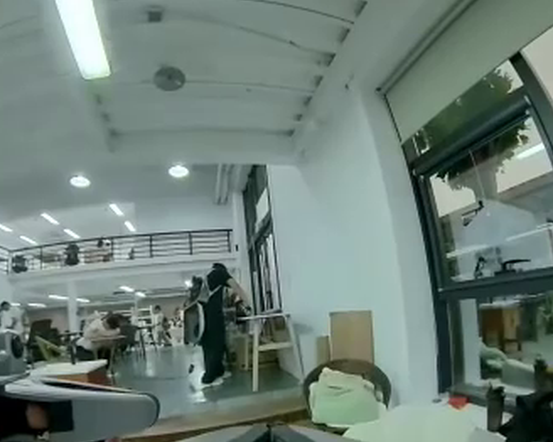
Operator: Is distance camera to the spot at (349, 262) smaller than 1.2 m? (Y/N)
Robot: N
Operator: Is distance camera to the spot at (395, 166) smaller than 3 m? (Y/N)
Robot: Y
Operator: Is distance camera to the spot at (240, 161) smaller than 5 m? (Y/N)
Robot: Y
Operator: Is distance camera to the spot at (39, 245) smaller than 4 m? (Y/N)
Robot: N
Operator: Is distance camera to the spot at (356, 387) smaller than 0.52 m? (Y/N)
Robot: N
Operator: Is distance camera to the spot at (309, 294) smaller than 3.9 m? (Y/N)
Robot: Y
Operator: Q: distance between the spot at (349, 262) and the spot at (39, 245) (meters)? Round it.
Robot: 7.4
